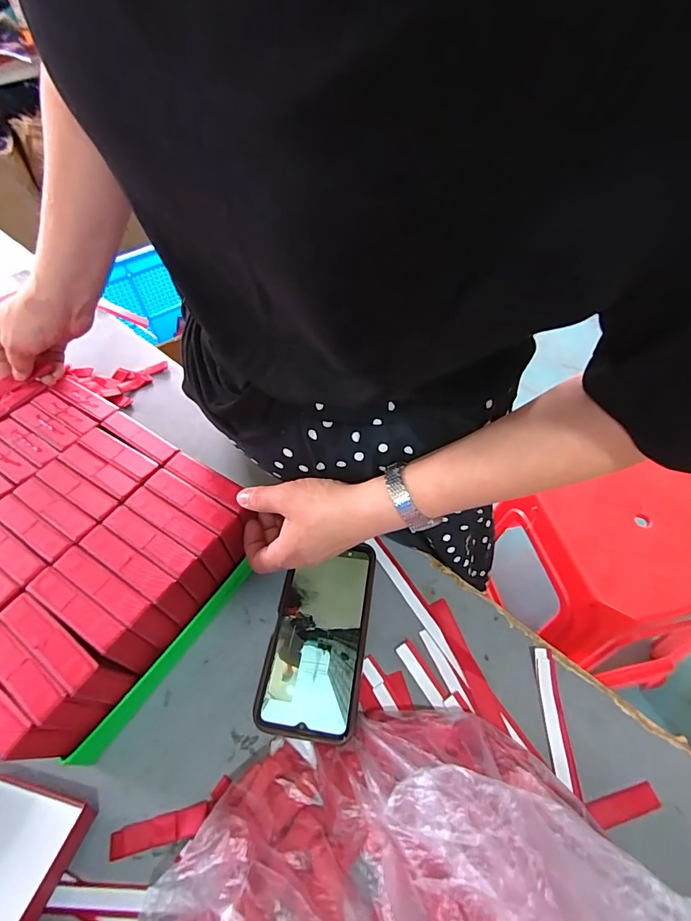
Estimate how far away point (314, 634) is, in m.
0.369
